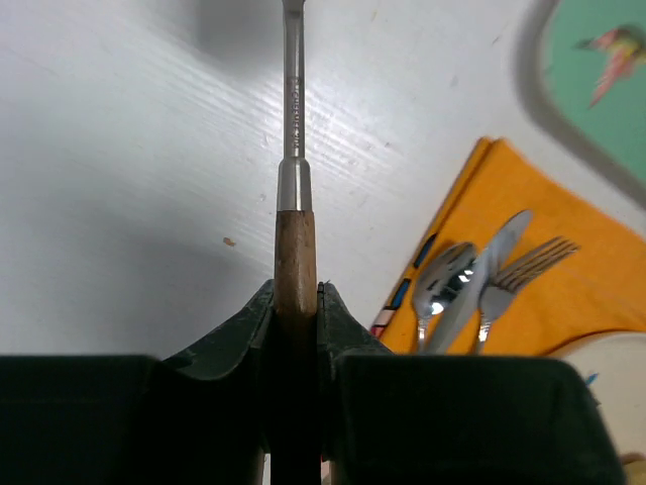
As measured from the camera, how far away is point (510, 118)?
9.09 inches

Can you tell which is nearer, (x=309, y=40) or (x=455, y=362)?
(x=455, y=362)

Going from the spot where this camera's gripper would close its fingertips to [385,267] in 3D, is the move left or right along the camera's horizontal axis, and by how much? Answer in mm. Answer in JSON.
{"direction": "right", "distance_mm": 46}

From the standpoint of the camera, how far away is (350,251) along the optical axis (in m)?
0.225

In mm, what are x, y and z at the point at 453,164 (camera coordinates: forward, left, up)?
(229, -80, 47)

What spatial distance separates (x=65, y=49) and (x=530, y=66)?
0.790 ft

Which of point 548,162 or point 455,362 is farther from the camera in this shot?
point 548,162

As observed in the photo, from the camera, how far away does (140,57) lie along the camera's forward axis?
0.179 metres

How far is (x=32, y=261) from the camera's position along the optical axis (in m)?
0.186

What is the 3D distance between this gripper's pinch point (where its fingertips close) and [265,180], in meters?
0.078

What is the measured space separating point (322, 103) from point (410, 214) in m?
0.079

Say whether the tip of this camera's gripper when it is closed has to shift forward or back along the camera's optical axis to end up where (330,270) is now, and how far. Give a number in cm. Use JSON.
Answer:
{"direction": "forward", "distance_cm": 7.5}

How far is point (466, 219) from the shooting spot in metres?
0.231

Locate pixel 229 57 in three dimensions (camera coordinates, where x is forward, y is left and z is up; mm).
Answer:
(188, 41, 90)

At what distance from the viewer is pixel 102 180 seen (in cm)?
18.6

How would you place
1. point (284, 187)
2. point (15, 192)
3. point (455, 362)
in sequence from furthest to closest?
point (15, 192), point (284, 187), point (455, 362)

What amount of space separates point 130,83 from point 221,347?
150mm

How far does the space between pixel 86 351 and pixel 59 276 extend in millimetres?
41

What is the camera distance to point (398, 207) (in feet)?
0.742

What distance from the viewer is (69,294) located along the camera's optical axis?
0.634 ft

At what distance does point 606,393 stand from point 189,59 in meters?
0.351

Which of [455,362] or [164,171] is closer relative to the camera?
[455,362]

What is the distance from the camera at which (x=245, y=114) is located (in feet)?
0.642

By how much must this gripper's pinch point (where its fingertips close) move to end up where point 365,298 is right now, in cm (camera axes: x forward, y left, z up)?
(8.4, -3.5, -1.4)

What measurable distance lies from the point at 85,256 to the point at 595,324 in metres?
0.321

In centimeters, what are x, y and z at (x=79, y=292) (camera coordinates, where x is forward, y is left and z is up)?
(19.4, 11.7, -2.3)

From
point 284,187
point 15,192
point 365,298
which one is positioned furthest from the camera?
point 365,298
